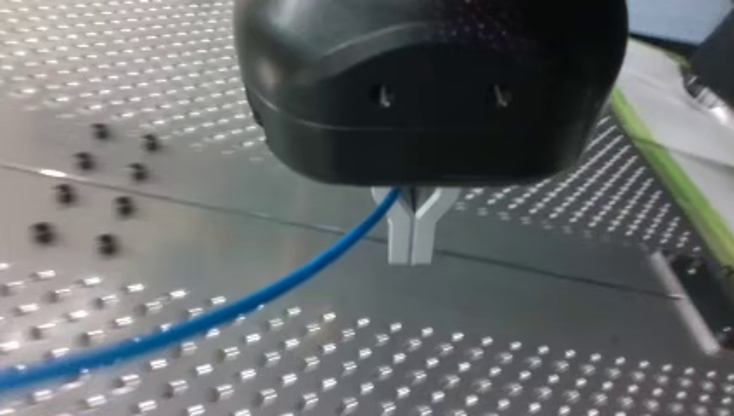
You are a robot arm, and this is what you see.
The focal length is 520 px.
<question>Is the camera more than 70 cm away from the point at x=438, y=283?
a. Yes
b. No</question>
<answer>b</answer>
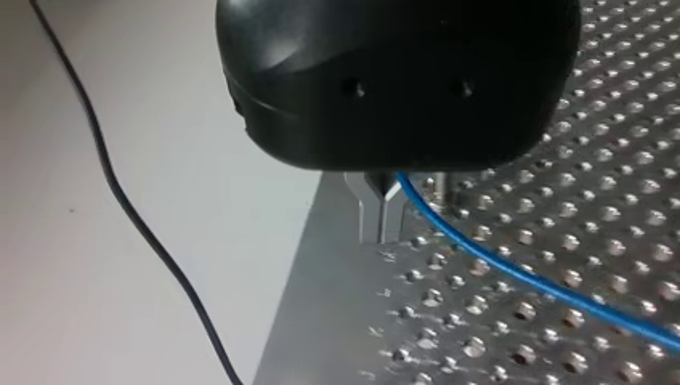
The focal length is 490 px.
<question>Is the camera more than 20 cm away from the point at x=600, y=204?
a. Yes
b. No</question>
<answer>a</answer>
